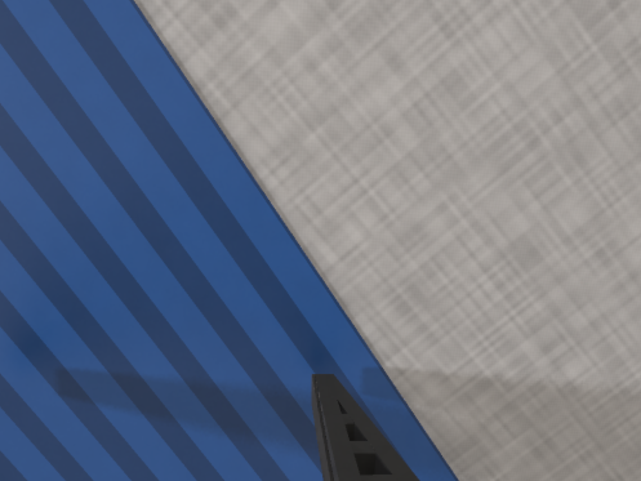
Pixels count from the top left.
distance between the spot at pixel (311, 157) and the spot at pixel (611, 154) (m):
0.064
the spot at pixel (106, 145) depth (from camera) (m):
0.103
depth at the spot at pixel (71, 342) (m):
0.111
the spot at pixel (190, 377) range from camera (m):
0.115
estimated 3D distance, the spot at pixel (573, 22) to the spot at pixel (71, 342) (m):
0.126
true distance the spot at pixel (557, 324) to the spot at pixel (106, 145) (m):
0.107
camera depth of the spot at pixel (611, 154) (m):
0.112
